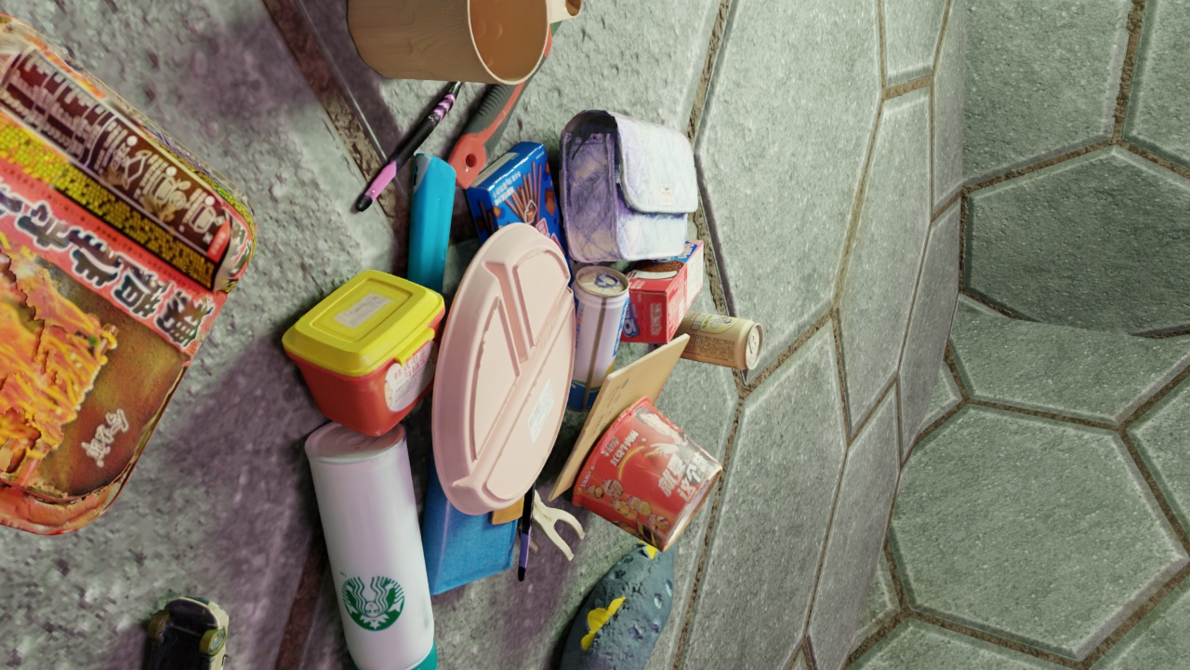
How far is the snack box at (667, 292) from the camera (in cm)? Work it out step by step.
Endpoints: (702, 241), (622, 341)
True size ≈ 13.3 cm
Apparent size = √((702 − 622)² + (341 − 241)²) = 128 px
Focal length ≈ 850 px
Distance from the camera = focal length × true size ÷ apparent size = 850 × 13.3 ÷ 128 = 88.3 cm
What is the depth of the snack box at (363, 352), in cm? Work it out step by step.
Endpoints: (312, 398), (441, 295)
True size ≈ 11.0 cm
Apparent size = √((441 − 312)² + (398 − 295)²) = 165 px
Distance from the camera = focal length × true size ÷ apparent size = 850 × 11.0 ÷ 165 = 56.7 cm
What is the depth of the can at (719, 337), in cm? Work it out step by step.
Endpoints: (675, 331), (761, 348)
True size ≈ 10.2 cm
Apparent size = √((761 − 675)² + (348 − 331)²) = 88 px
Distance from the camera = focal length × true size ÷ apparent size = 850 × 10.2 ÷ 88 = 98.5 cm
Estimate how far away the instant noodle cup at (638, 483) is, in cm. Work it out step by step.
Endpoints: (649, 398), (577, 505)
True size ≈ 13.4 cm
Apparent size = √((649 − 577)² + (505 − 398)²) = 129 px
Distance from the camera = focal length × true size ÷ apparent size = 850 × 13.4 ÷ 129 = 88.3 cm
